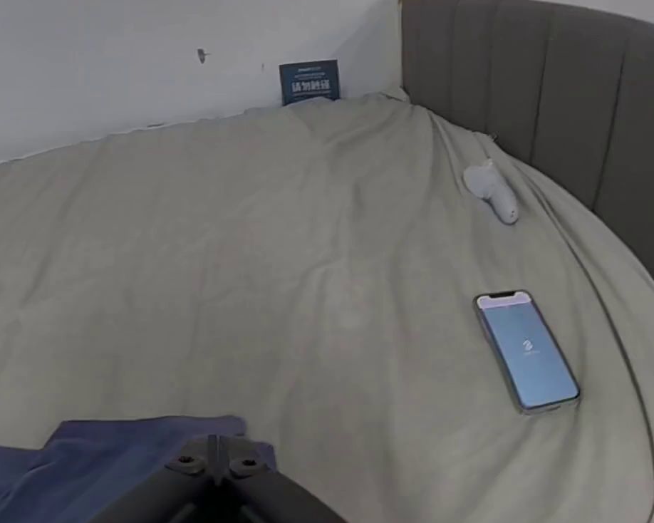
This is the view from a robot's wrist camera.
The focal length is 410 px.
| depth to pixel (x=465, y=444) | 30 cm |
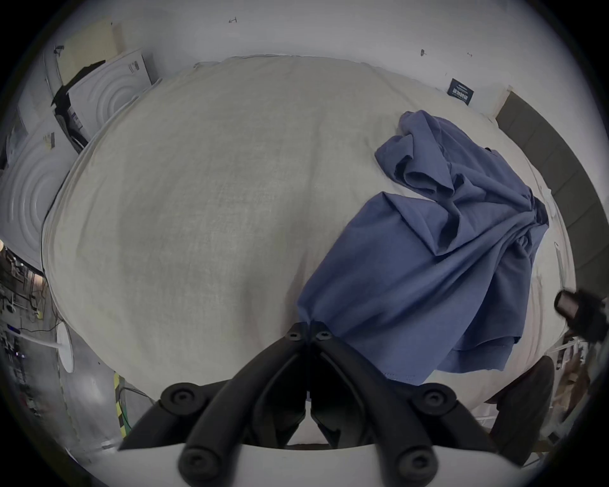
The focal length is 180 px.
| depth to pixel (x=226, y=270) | 12 cm |
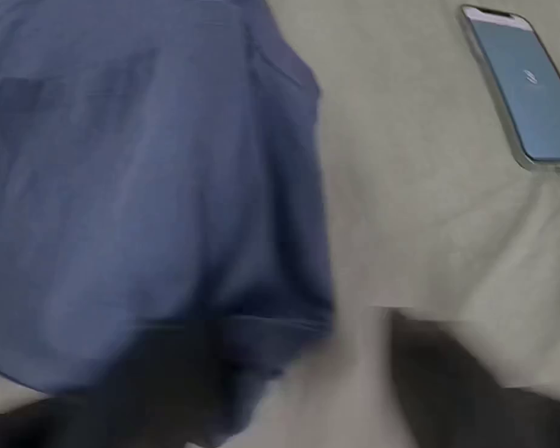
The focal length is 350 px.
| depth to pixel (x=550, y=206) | 15 cm |
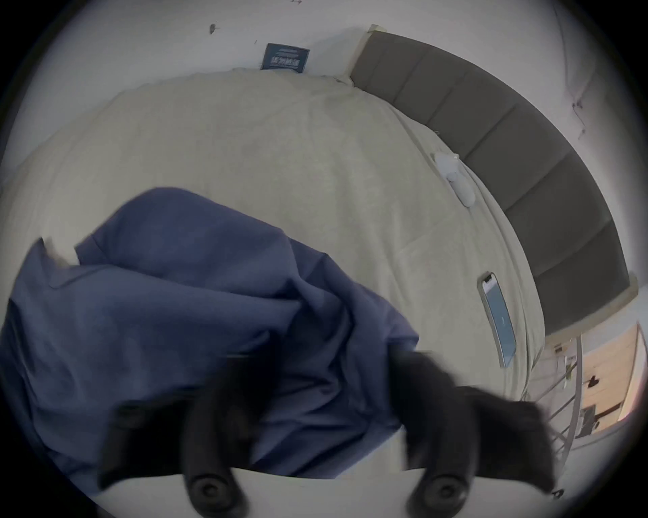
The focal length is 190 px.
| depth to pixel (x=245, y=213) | 13 cm |
